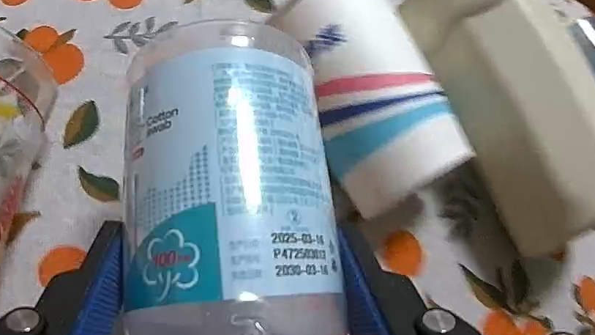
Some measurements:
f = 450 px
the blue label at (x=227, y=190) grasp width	0.05m
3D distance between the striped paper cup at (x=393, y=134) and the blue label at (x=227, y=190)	0.08m
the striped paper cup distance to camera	0.15m
